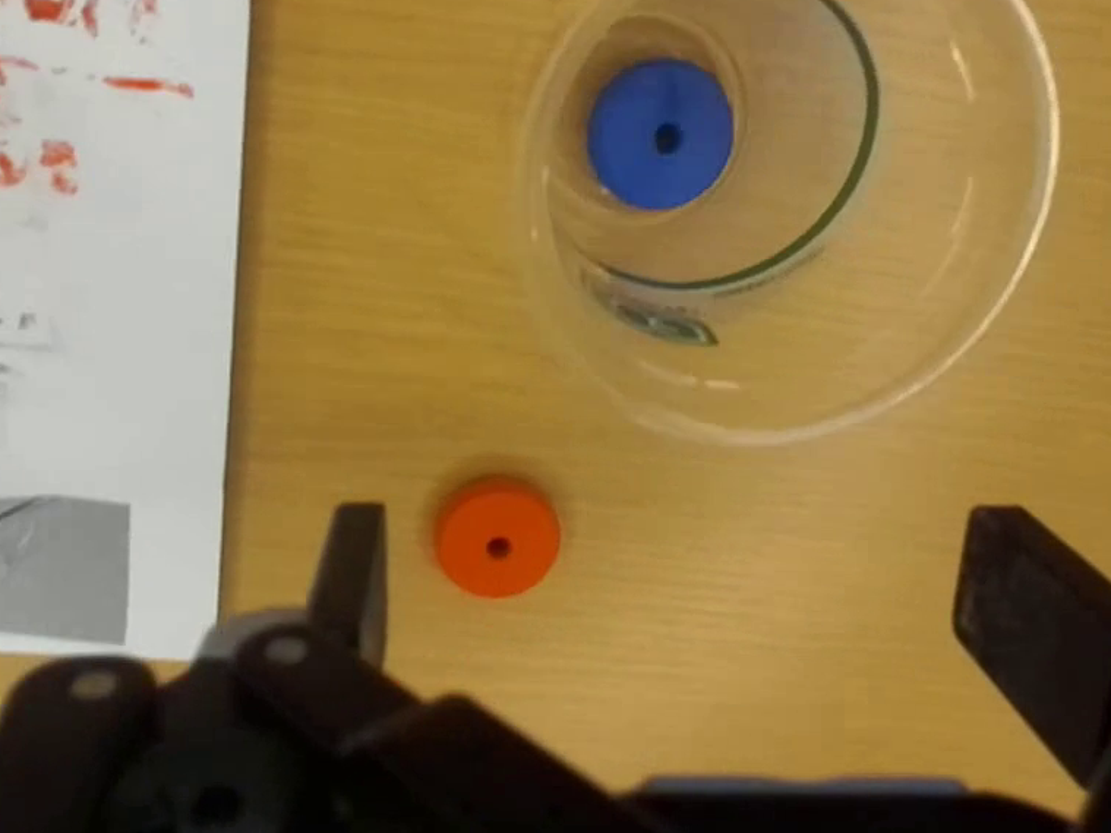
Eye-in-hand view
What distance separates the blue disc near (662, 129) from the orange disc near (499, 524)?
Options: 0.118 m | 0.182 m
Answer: 0.118 m
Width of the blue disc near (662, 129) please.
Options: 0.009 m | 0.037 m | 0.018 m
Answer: 0.037 m
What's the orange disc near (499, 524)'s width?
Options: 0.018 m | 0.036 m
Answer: 0.036 m
